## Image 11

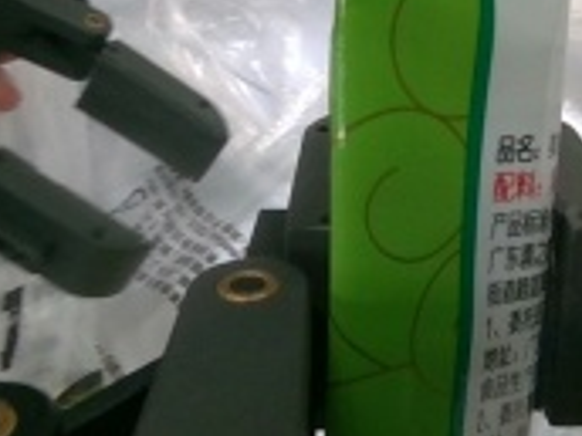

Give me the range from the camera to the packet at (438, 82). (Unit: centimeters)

6.7

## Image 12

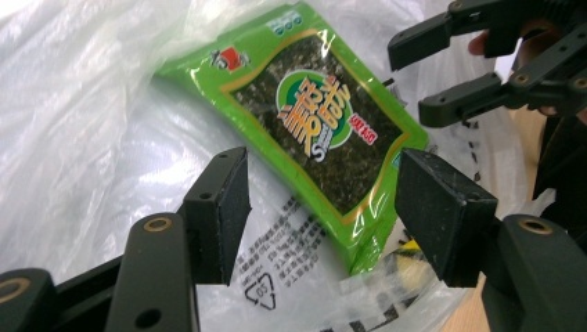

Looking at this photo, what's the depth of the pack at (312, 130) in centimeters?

17.0

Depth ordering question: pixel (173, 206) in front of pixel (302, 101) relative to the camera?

yes

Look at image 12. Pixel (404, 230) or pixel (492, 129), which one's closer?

pixel (404, 230)

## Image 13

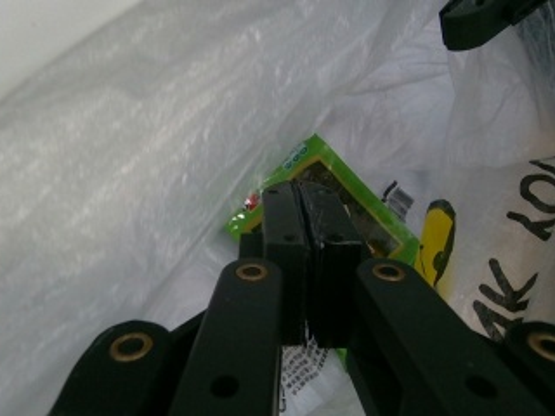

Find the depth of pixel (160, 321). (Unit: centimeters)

22.4

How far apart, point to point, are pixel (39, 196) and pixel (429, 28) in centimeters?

40.3

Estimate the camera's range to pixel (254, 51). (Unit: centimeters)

32.2

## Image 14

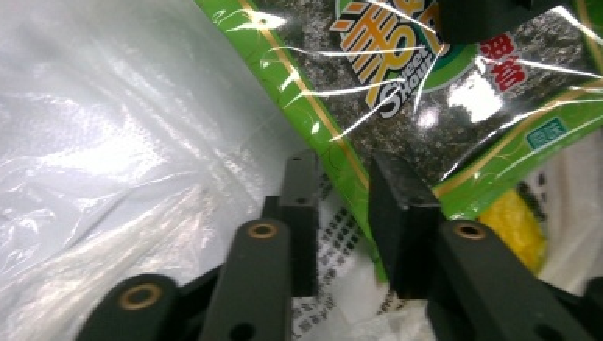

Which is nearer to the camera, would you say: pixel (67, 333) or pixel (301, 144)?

pixel (67, 333)

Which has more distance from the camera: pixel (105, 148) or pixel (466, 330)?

pixel (105, 148)

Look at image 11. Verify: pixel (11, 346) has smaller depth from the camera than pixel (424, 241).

no

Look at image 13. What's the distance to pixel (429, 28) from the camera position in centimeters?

40.7

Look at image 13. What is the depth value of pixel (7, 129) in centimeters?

22.9

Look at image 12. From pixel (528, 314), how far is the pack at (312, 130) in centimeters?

13.0

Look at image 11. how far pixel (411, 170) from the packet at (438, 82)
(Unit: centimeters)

0.9

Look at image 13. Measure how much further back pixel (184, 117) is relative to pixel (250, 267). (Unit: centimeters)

20.0

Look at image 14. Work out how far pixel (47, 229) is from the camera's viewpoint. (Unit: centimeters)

8.7

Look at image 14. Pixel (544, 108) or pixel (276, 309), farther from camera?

pixel (544, 108)

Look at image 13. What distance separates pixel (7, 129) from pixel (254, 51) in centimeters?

19.6

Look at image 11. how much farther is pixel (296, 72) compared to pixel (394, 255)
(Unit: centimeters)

16.5

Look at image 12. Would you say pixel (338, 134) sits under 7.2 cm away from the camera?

no

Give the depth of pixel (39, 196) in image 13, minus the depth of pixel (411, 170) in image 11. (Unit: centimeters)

15.3

